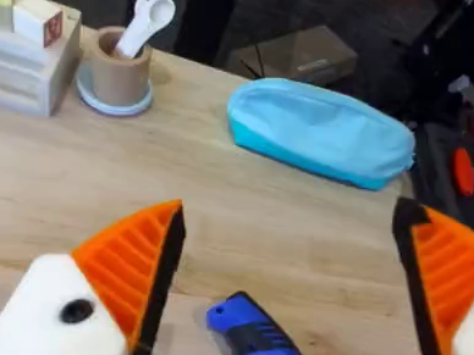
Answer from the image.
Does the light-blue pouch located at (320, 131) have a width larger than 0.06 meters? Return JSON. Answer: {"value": true}
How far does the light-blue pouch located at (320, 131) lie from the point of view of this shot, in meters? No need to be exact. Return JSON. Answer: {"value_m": 0.52}
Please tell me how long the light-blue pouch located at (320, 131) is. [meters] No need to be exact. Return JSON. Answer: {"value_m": 0.24}
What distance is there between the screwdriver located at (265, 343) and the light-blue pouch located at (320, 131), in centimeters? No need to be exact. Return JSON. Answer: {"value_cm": 26}
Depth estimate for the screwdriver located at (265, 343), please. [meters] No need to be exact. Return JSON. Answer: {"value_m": 0.37}
